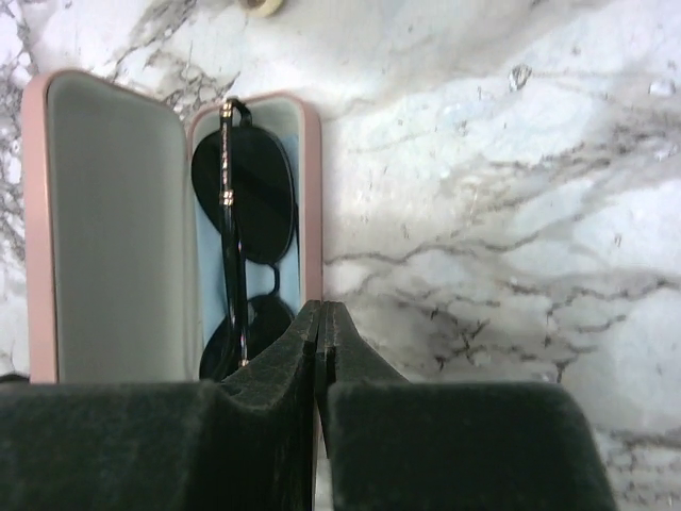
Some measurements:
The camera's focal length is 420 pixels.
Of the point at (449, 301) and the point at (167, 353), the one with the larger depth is the point at (167, 353).
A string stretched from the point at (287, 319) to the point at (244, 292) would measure 22 millimeters.
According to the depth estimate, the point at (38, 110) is 137 millimeters from the camera.
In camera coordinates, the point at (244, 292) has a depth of 178 millimeters.
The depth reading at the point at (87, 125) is 152 millimeters.
